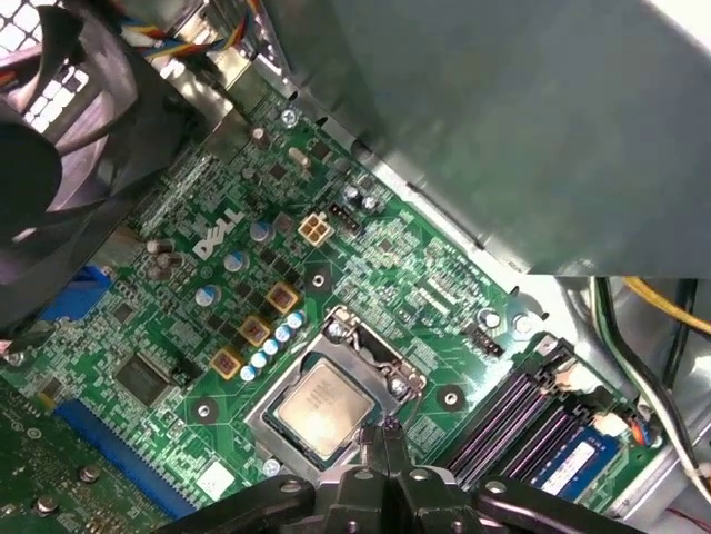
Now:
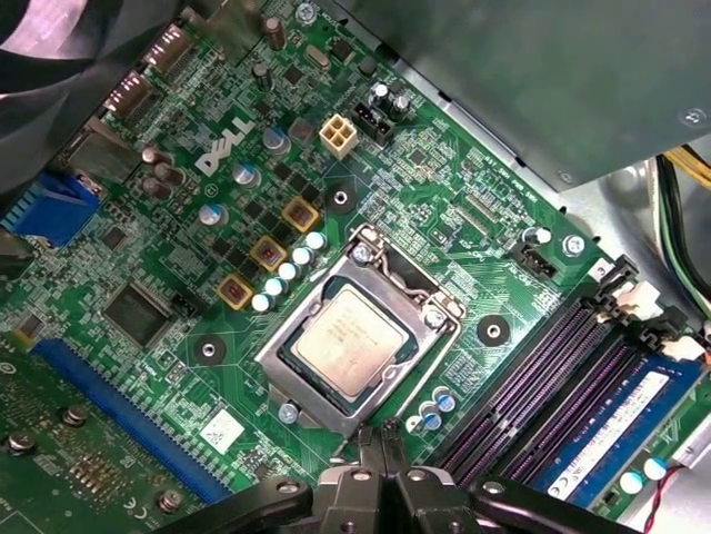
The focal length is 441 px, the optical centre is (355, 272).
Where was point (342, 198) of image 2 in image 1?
[320, 281]
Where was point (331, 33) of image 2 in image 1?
[311, 135]
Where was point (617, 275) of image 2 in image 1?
[556, 355]
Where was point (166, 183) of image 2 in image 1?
[166, 269]
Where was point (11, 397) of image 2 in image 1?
[38, 461]
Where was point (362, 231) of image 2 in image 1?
[336, 312]
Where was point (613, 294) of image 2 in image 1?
[552, 372]
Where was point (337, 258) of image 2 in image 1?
[314, 334]
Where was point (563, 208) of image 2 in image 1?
[516, 289]
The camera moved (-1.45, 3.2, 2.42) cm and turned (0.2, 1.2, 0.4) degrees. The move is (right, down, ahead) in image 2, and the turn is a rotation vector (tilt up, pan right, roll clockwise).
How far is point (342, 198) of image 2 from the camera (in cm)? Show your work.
In image 1: (320, 281)
Lens distortion: small
Corrected for the turn = (320, 281) rotated by (-0.2, -1.2, -0.4) degrees = (311, 283)
Shift in y = 283 − 198 = 85 px
Pixels from centre = 283 − 272 = 11 px
Depth = (focal length × move down − pixels from centre × move ahead) ÷ shift = (441 × 3.2 − 11 × 2.42) ÷ 85 = (1411.2 − 26.62) ÷ 85 = 1384.58 ÷ 85 = 16.3 cm
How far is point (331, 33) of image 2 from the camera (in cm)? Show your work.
In image 1: (311, 135)
Lens distortion: small
Corrected for the turn = (311, 135) rotated by (-0.2, -1.2, -0.4) degrees = (301, 137)
Shift in y = 137 − 33 = 104 px
Pixels from centre = 137 − 272 = -135 px
Depth = (focal length × move down − pixels from centre × move ahead) ÷ shift = (441 × 3.2 − (-135) × 2.42) ÷ 104 = (1411.2 − (-326.7)) ÷ 104 = 1737.9 ÷ 104 = 16.7 cm
